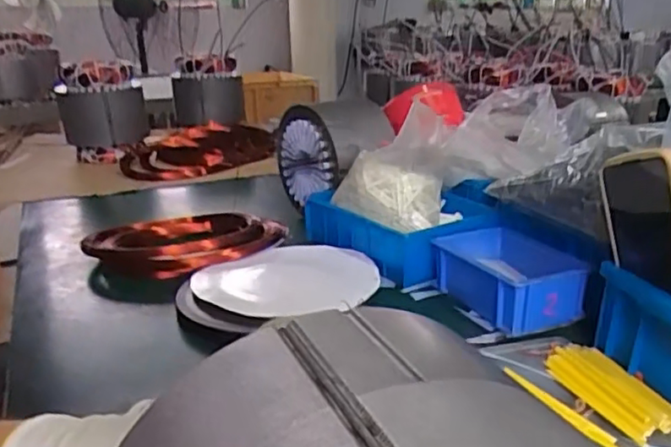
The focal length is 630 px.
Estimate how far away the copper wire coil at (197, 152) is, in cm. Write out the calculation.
Edge pixels: (119, 163), (274, 139)
Physical size ≈ 31.0 cm
Size in pixels = √((274 - 119)² + (163 - 139)²) = 157 px
Depth = focal length · physical size / size in pixels = 630 · 31.0 / 157 = 124.4 cm
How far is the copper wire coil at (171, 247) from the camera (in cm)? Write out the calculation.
Edge pixels: (89, 256), (287, 230)
Physical size ≈ 24.5 cm
Size in pixels = √((287 - 89)² + (256 - 230)²) = 200 px
Depth = focal length · physical size / size in pixels = 630 · 24.5 / 200 = 77.2 cm
